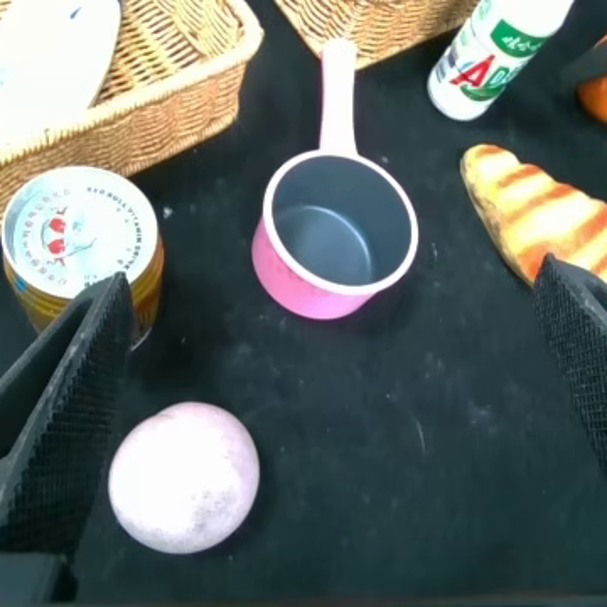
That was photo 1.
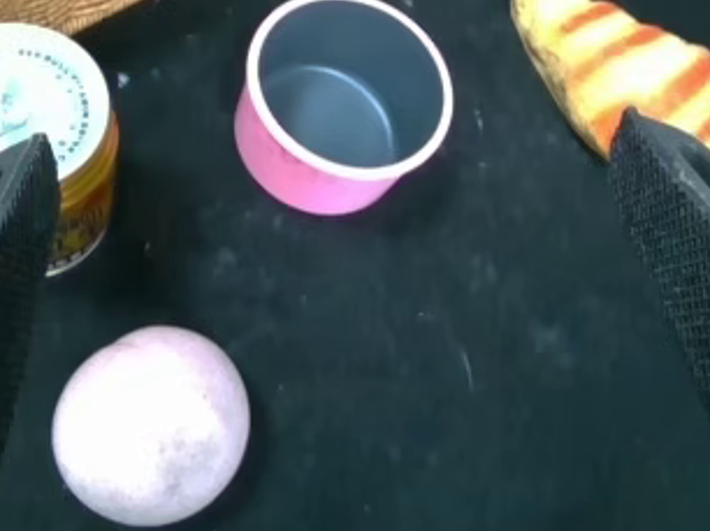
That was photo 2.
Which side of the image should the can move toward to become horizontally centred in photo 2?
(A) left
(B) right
B
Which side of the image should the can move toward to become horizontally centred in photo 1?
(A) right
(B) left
A
